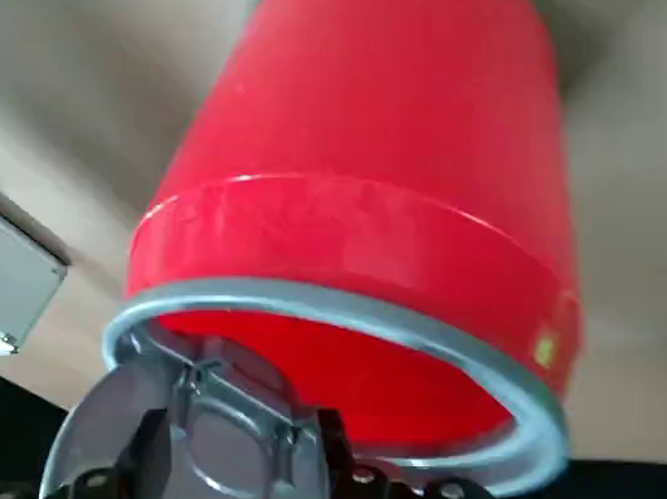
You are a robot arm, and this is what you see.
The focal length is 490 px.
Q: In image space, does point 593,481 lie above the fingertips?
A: No.
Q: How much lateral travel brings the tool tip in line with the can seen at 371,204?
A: Estimate: 35 mm right.
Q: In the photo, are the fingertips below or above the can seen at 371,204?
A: In the photo, the fingertips are below the can seen at 371,204.
